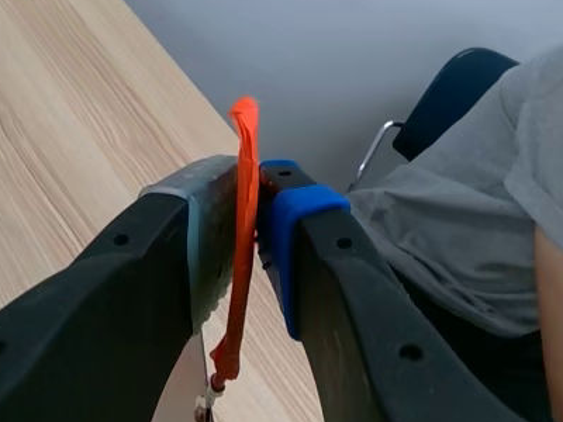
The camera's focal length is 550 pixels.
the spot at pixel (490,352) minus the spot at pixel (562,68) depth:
21 cm
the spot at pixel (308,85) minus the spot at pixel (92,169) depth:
49 cm
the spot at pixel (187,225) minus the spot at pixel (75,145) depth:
-41 cm
